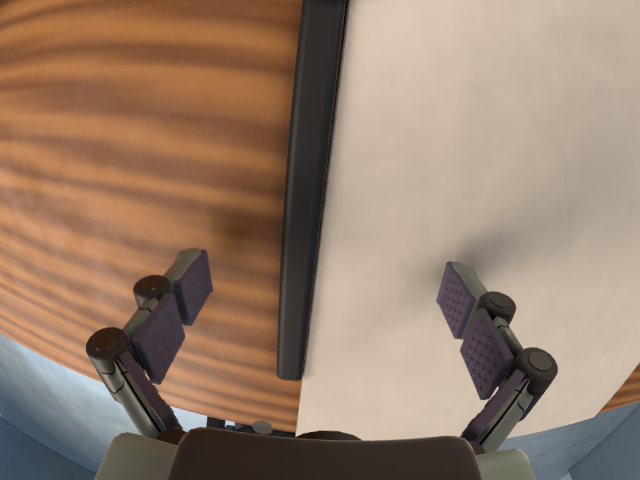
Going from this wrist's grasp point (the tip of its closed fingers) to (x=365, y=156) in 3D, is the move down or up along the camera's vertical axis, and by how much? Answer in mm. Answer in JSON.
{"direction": "up", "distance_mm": 49}

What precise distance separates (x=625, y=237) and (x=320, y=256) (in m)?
0.19

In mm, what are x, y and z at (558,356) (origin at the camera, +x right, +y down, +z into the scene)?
(176, 86, 175)

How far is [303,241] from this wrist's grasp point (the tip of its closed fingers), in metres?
0.02

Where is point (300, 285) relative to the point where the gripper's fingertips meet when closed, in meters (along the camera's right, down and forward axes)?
(-0.012, 0.005, 0.005)

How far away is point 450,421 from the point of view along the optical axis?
0.21 m

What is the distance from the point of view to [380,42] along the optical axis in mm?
101

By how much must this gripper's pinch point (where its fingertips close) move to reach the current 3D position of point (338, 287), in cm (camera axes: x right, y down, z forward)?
(0.6, 0.7, 1.1)

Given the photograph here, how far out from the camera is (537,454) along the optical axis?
74.88 inches

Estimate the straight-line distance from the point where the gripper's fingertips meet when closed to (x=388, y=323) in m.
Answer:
0.05

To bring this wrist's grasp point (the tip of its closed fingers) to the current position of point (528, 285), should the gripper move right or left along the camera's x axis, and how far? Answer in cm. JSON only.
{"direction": "right", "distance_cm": 11.2}

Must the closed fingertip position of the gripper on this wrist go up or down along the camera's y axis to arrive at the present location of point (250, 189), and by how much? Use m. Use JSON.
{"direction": "up", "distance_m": 0.038}

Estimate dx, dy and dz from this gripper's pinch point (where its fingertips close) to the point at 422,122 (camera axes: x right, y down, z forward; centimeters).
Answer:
(3.8, -6.3, -2.5)

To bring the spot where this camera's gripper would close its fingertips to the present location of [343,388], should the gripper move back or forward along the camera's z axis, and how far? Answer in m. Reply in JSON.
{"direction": "forward", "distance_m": 0.046}

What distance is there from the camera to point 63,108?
4.48 inches

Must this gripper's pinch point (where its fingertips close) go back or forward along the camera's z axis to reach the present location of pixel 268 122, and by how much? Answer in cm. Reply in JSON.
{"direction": "back", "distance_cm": 1.9}

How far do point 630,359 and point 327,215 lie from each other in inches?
13.05

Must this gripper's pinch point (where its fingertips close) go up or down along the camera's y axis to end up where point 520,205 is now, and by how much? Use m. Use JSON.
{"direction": "up", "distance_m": 0.032}

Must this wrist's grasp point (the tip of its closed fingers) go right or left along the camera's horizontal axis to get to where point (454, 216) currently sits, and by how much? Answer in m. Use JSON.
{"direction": "right", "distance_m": 0.057}

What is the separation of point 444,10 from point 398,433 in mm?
271
